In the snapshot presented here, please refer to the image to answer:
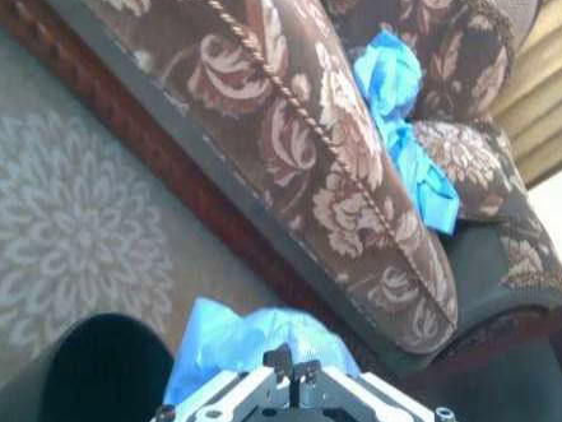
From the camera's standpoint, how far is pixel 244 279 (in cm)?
121.2

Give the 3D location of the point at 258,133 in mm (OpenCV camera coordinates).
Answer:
(-45, -110, 794)

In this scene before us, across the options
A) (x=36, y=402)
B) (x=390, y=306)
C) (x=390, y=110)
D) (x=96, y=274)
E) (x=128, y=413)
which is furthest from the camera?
(x=390, y=110)

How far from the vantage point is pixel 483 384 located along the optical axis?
2.272ft

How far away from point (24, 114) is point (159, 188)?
33.2 centimetres

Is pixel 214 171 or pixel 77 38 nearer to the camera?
pixel 77 38

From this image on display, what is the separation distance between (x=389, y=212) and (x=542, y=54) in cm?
223.7

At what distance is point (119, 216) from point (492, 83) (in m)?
1.404

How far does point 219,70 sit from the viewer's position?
0.727 meters

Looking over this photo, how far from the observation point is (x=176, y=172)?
93.2 cm

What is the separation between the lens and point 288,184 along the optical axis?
85.6 centimetres

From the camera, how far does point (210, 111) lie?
760 mm

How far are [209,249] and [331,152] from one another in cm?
44.4

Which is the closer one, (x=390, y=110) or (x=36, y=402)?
(x=36, y=402)

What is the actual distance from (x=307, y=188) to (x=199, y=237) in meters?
0.376

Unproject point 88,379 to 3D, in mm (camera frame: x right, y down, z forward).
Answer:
(-283, 186, 595)

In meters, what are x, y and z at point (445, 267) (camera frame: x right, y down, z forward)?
(0.468, 0.121, 1.195)

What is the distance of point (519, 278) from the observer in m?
1.233

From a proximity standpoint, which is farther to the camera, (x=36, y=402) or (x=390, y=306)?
(x=390, y=306)

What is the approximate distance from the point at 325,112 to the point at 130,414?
1.756 feet

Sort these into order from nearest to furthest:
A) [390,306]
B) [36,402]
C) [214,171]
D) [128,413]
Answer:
[36,402] < [128,413] < [214,171] < [390,306]

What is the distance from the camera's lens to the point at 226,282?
1.143 metres

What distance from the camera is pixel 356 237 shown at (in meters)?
0.956
